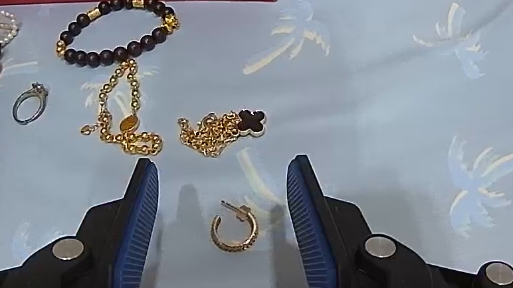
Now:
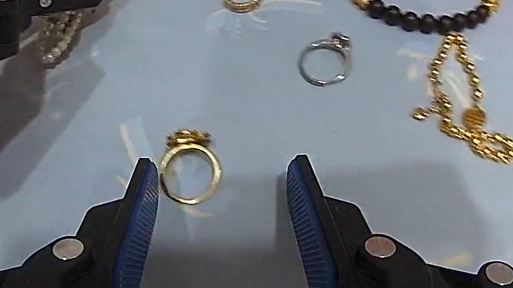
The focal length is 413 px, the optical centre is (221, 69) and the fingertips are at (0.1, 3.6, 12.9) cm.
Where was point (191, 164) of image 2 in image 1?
out of view
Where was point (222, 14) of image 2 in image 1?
out of view
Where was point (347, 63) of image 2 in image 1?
[43, 103]
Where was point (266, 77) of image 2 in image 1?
out of view
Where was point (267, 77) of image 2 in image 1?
out of view
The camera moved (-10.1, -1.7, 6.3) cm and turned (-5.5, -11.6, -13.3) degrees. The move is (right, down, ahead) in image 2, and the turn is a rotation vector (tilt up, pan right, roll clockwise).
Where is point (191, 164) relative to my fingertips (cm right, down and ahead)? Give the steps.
Match in image 1: out of view, so can't triangulate
Estimated depth ≈ 13.9 cm
Right of the camera = (x - centre x) * depth / focal length = (191 - 221) * 13.9 / 413 = -1.0 cm
Down from the camera = (y - centre y) * depth / focal length = (164 - 69) * 13.9 / 413 = 3.2 cm
From the fingertips = (right, down, depth) - fingertips = (-1.0, 3.2, 13.9) - (0.1, 3.6, 12.9) = (-1.1, -0.4, 1.0) cm
Is that point where the fingertips would close? maybe
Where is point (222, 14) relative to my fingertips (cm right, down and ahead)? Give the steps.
Match in image 1: out of view, so can't triangulate
Estimated depth ≈ 18.6 cm
Right of the camera = (x - centre x) * depth / focal length = (222 - 221) * 18.6 / 413 = 0.0 cm
Down from the camera = (y - centre y) * depth / focal length = (14 - 69) * 18.6 / 413 = -2.5 cm
From the fingertips = (right, down, depth) - fingertips = (0.0, -2.5, 18.6) - (0.1, 3.6, 12.9) = (-0.1, -6.1, 5.7) cm
Is that point where the fingertips would close? no
